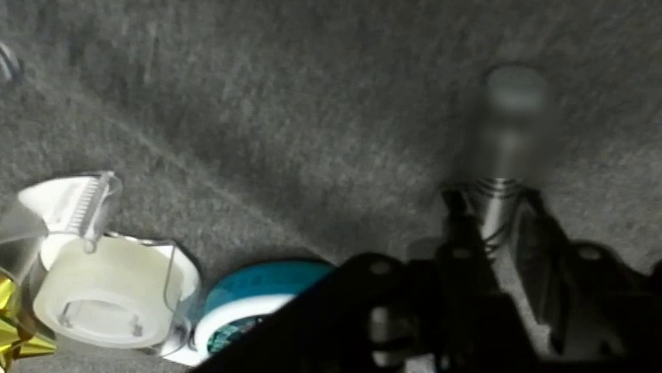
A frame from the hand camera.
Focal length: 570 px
Going straight from the silvery marker seen at x=505, y=155 to pixel x=234, y=87 covers 7.4 cm.
Comparing pixel x=234, y=87 with pixel x=254, y=297, the object at greater depth is pixel x=254, y=297.
The distance from the camera to pixel x=121, y=222 exceeds that to pixel x=68, y=58 by 5.1 cm.
